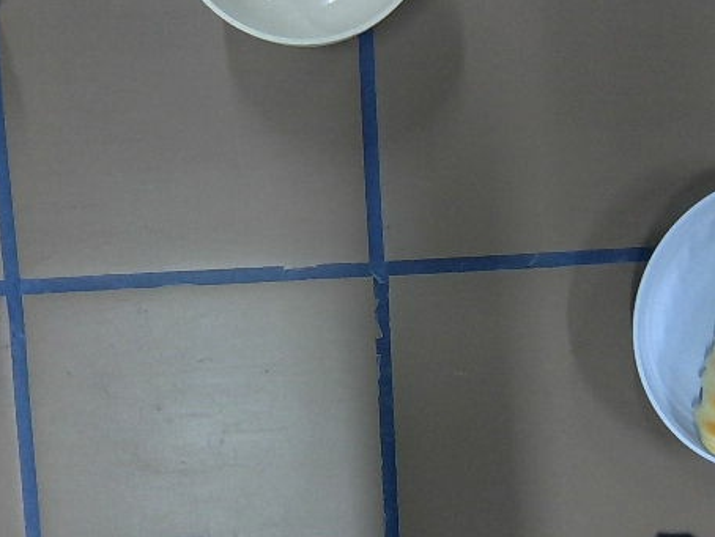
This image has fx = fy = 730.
Depth to the surface at (457, 191), please. Measure in mm.
Answer: ~485 mm.
Straight-line distance, the surface at (300, 334) to the surface at (359, 322) (mm)?
Answer: ~41 mm.
Work out how far the surface at (55, 249) is from the camera's viewpoint. Measure in mm.
Answer: ~490 mm.
How far off is the surface at (237, 422) from whoever took this picture (mm)?
Answer: ~497 mm.
Under 1000 mm from the camera, the surface at (359, 322)?
Answer: Yep.
Report the depth value at the surface at (300, 334). Measure in mm.
Answer: ~492 mm.
Could you estimate how far the surface at (2, 427) is from the camera (mm)?
Answer: ~499 mm.
